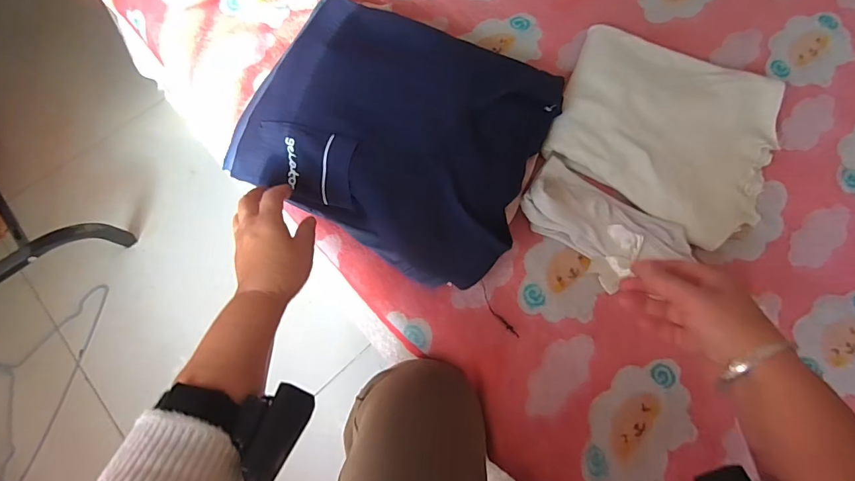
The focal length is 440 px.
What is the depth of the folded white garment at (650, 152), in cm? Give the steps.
Endpoints: (564, 92), (771, 159)
Actual size ≈ 29.6 cm
Size in the image = √((771 - 564)² + (159 - 92)²) = 218 px
Depth = focal length · actual size / size in the image = 440 · 29.6 / 218 = 59.7 cm
